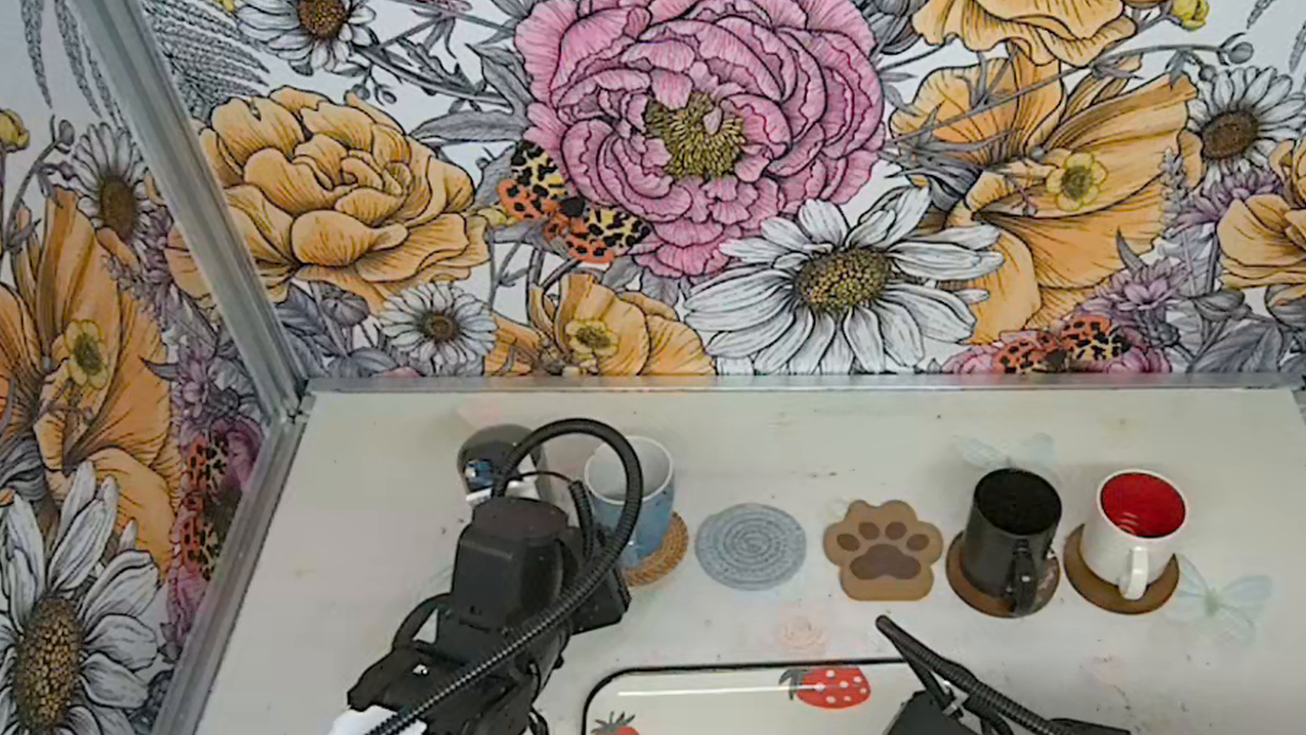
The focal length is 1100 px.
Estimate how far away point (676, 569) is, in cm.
107.9
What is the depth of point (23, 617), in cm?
84.0
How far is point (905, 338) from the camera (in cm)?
124.7
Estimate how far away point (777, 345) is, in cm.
125.7
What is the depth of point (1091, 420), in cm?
124.2
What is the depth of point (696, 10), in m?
0.967
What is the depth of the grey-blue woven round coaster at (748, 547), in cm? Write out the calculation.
True size ≈ 11.4 cm
Endpoints: (691, 547), (805, 547)
Size in the image = 805 − 691 = 114 px
Distance from the camera = focal length × true size ÷ size in the image = 1100 × 11.4 ÷ 114 = 110.0 cm
